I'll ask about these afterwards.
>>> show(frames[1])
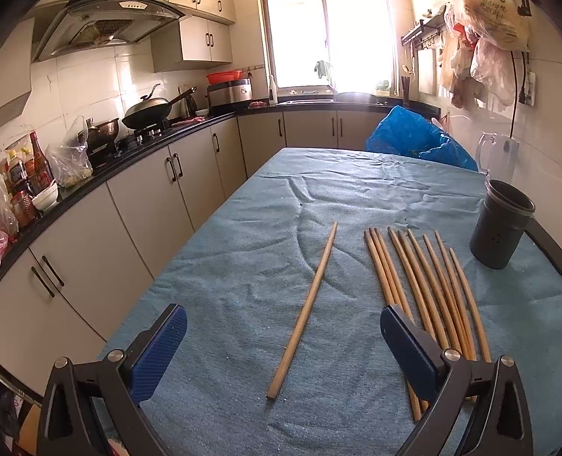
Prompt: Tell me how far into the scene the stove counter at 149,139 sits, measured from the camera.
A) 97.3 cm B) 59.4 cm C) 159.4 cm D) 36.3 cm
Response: A

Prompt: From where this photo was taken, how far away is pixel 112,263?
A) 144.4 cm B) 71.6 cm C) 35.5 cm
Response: B

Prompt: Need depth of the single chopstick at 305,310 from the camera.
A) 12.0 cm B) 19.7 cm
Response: B

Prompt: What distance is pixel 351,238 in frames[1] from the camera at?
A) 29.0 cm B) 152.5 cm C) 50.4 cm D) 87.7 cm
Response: A

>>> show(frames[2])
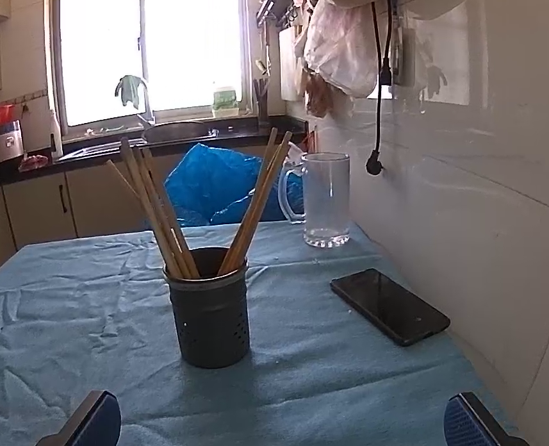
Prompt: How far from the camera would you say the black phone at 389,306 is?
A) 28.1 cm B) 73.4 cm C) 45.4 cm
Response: C

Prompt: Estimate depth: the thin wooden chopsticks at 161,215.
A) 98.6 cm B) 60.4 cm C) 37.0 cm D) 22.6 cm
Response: C

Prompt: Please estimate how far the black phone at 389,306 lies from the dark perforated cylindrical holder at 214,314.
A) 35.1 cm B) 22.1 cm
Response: B

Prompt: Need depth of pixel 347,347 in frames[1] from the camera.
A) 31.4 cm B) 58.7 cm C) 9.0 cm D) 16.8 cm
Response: D

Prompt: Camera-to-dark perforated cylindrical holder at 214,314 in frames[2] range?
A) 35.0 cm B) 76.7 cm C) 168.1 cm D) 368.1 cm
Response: A

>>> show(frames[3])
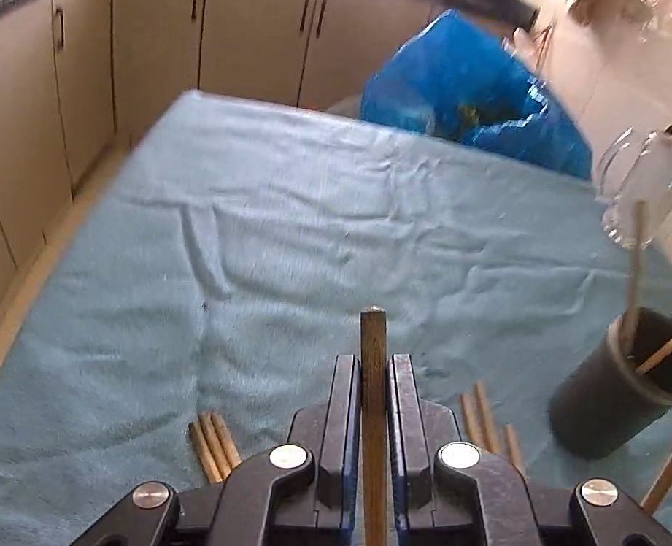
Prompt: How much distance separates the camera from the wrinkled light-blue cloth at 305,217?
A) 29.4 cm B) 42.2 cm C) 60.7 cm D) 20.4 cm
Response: B

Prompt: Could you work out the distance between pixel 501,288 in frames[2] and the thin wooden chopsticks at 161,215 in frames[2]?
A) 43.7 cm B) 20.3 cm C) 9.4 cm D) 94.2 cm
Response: A

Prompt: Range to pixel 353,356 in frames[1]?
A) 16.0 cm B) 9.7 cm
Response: A

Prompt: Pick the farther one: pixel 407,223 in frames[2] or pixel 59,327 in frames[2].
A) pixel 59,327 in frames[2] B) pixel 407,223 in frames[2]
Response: B

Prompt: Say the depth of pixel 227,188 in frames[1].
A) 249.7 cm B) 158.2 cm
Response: B

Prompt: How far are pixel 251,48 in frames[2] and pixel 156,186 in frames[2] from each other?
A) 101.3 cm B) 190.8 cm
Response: B

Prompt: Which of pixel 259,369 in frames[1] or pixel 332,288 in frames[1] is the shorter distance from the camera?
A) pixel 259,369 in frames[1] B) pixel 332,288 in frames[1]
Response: A

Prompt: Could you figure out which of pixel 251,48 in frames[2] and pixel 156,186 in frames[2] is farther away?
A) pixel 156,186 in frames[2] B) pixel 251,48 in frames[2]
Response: B

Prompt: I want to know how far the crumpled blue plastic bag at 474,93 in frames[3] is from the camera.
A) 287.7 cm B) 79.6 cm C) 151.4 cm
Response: B

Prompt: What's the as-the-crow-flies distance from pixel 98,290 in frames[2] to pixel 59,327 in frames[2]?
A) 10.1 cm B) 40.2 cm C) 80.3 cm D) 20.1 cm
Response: A

